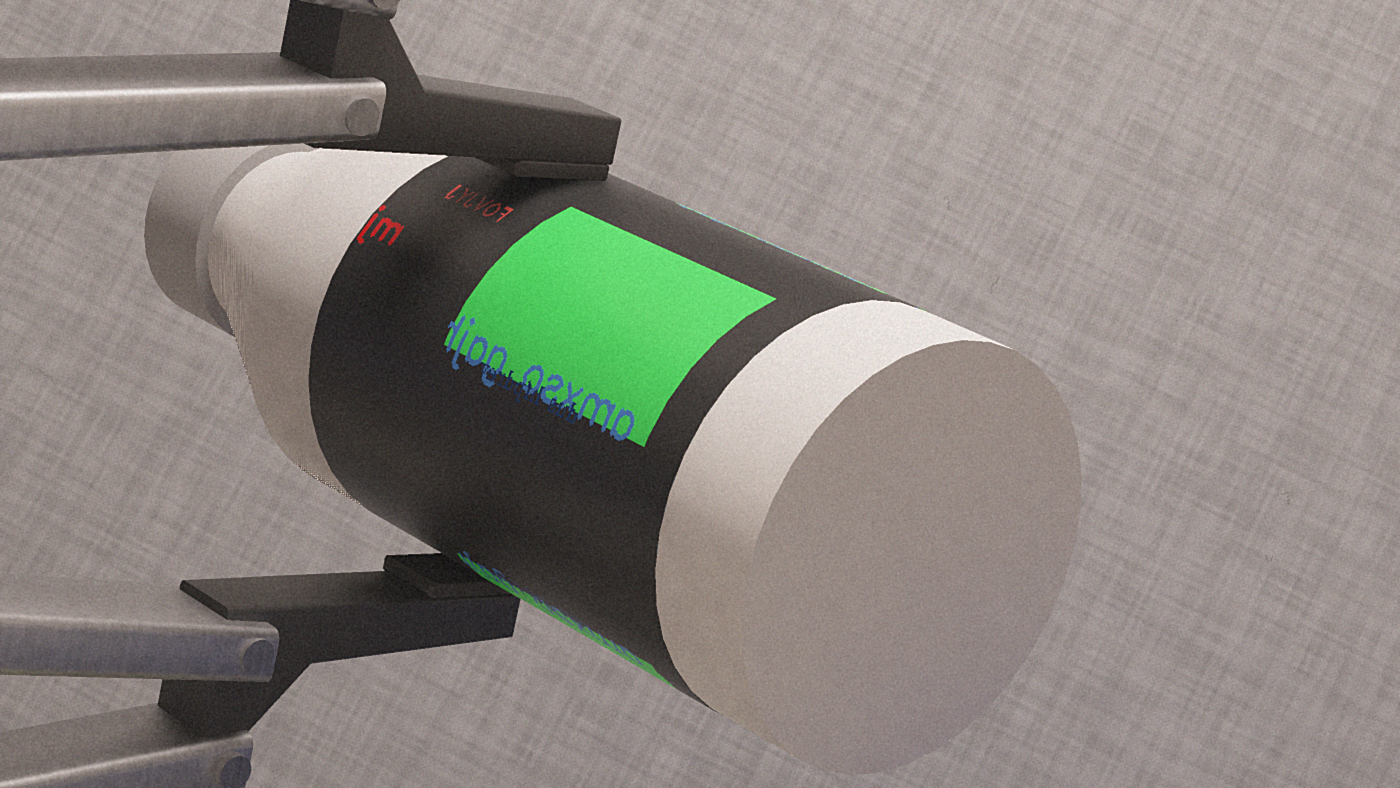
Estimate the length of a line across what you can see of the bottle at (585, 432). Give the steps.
True span ≈ 5.1 cm
Endpoints: (507, 590), (696, 212)
Apparent span = √((696 − 507)² + (590 − 212)²) = 423 px
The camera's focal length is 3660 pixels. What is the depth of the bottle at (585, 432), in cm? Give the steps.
Distance = focal length × true span ÷ apparent span = 3660 × 5.1 ÷ 423 = 44.1 cm
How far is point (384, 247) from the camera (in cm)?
45.2
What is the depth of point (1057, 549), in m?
0.431
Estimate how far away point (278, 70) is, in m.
0.422
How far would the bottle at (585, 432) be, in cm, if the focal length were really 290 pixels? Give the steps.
Distance = focal length × true span ÷ apparent span = 290 × 5.1 ÷ 423 = 3.5 cm
